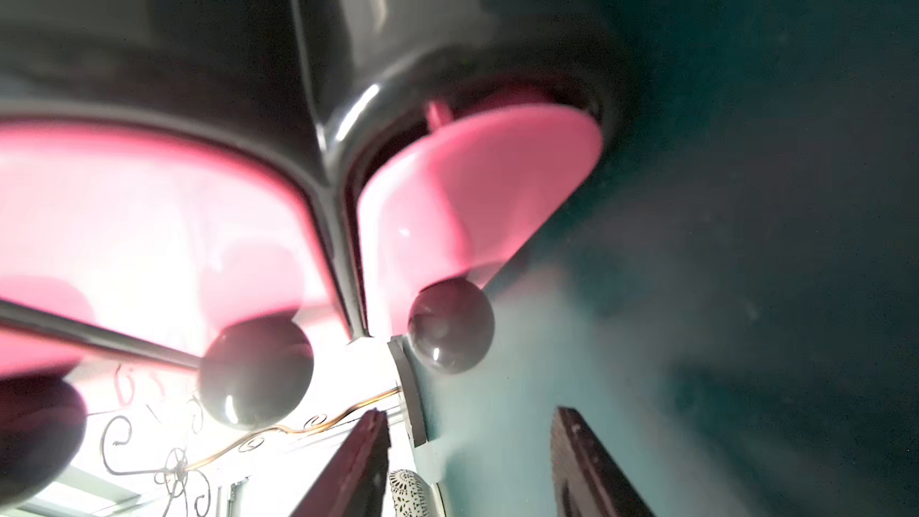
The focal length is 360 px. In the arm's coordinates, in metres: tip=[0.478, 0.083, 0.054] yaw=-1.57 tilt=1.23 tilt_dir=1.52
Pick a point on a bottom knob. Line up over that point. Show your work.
Bottom knob: at (450, 322)
Going straight down, the gripper lands at: (599, 390)
Offset right in the image: about -0.026 m
Offset up in the image: about 0.013 m
Image right, in the arm's axes = (cos(yaw), sin(yaw)) = (cos(-1.57), sin(-1.57)) = (0.001, -1.000)
Image up, in the arm's axes = (-sin(yaw), cos(yaw)) = (1.000, 0.001)
Move = offset right * image right + offset up * image up = -0.026 * (0.001, -1.000) + 0.013 * (1.000, 0.001) = (0.013, 0.026) m
Goal = tip + move = (0.478, 0.083) + (0.013, 0.026) = (0.491, 0.109) m
Length of the move = sqrt(0.013^2 + 0.026^2) = 0.029 m
Already lined up (within 0.02 m)? 0.029 >= 0.02, so no
